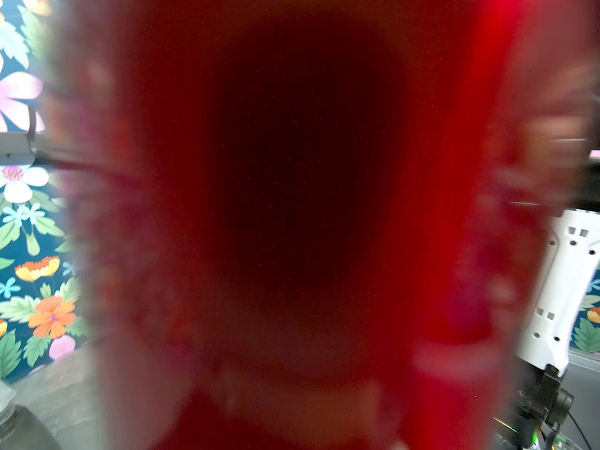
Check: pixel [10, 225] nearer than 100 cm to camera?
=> yes
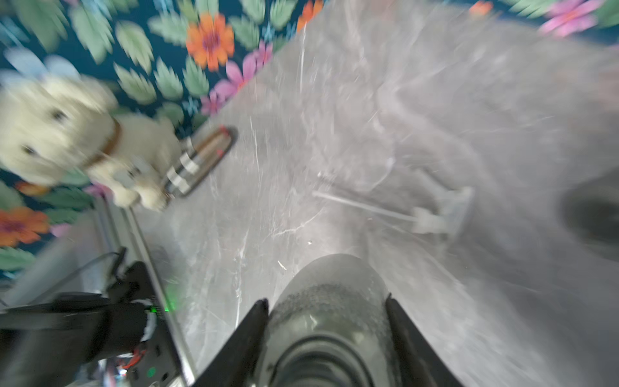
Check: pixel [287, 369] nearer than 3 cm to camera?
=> no
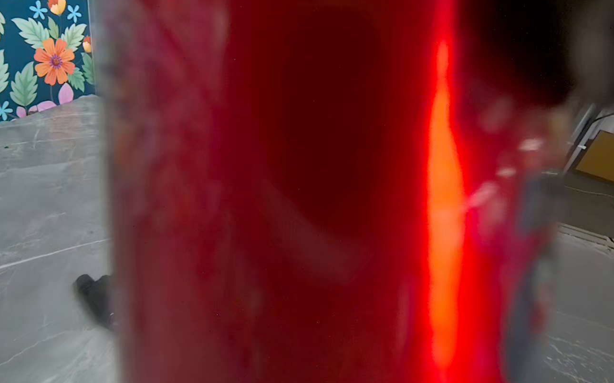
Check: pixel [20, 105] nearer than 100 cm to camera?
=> yes
